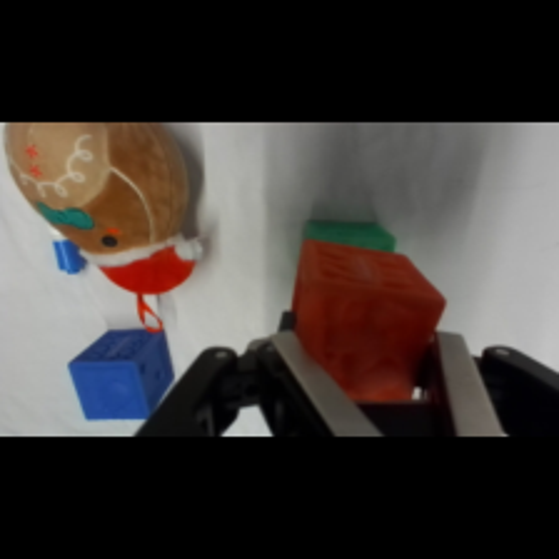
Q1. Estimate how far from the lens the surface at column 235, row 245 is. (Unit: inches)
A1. 9.4 in

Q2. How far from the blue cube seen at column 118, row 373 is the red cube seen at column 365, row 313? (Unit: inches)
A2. 8.0 in

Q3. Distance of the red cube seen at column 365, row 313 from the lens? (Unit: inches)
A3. 4.5 in

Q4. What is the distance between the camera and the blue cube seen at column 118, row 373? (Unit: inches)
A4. 9.1 in

